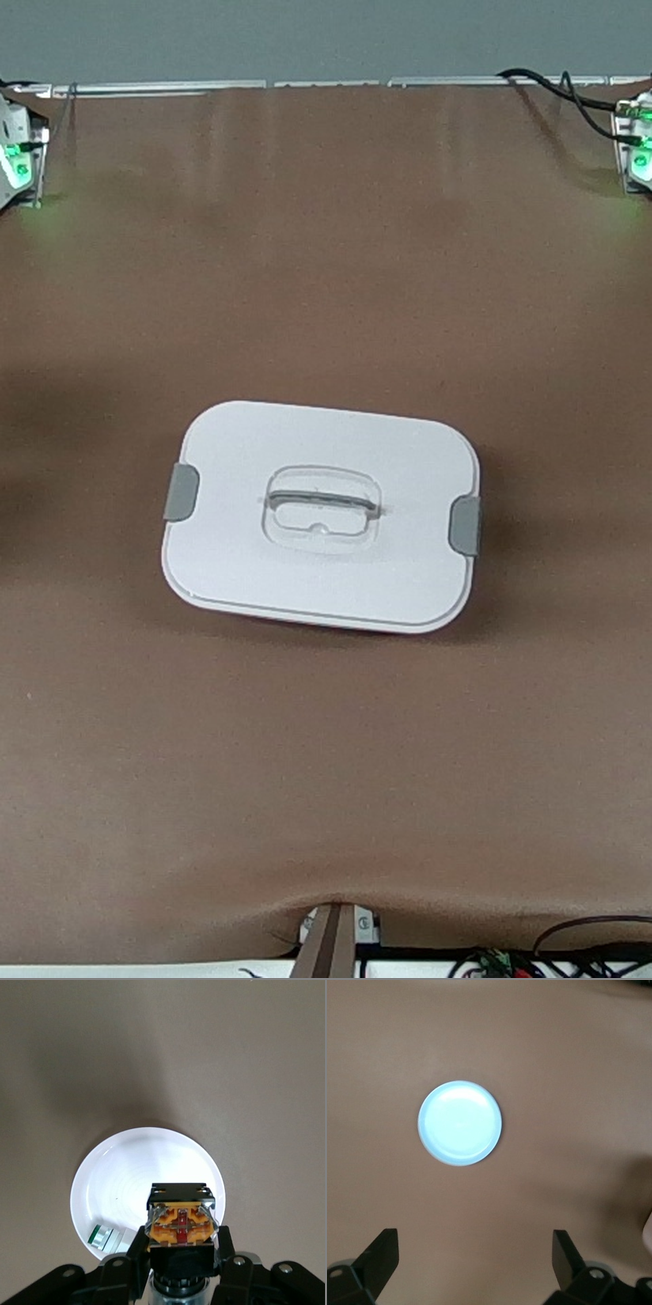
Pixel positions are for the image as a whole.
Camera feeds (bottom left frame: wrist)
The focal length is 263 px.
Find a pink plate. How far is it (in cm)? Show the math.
Position in the image: (139, 1170)
Edge pixels: (70, 1207), (215, 1164)
Span in pixels = √((215 − 70)² + (1207 − 1164)²) = 151 px
Actual span ≈ 18.0 cm
Distance from the camera = focal length × actual span / span in pixels = 263 × 18.0 / 151 = 31.4 cm
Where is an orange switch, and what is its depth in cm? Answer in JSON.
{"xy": [181, 1222], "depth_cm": 13.2}
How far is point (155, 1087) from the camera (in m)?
0.316
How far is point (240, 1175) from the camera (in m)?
0.343
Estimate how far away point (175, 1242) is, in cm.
12.9
